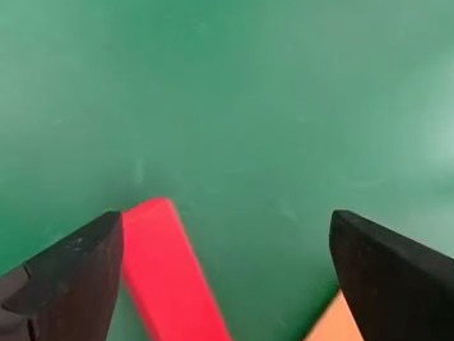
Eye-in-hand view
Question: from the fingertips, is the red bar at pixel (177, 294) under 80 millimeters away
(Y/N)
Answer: Y.

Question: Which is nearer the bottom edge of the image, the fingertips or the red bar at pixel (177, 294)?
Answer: The red bar at pixel (177, 294).

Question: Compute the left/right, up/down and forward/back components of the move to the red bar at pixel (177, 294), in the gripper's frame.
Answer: 14 millimeters to the left, then 40 millimeters down, then 27 millimeters forward.

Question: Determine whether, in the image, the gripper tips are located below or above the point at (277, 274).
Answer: Above.

